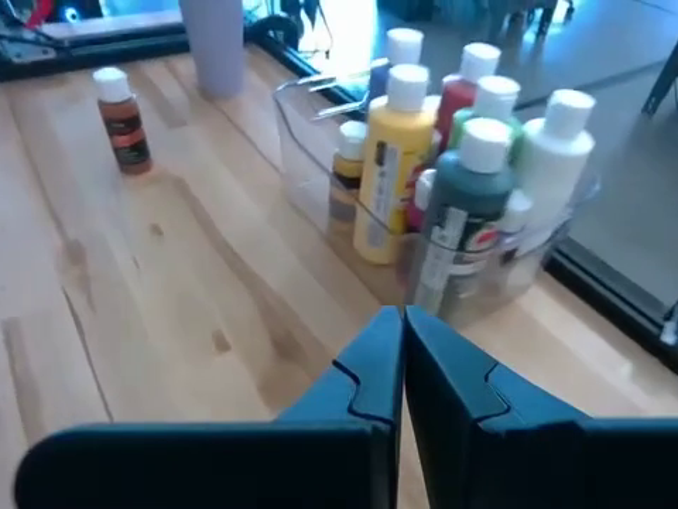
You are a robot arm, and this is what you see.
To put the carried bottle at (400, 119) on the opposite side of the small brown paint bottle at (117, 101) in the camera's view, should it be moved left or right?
left
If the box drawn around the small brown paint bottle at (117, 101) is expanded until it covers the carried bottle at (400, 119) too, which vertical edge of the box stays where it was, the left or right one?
left
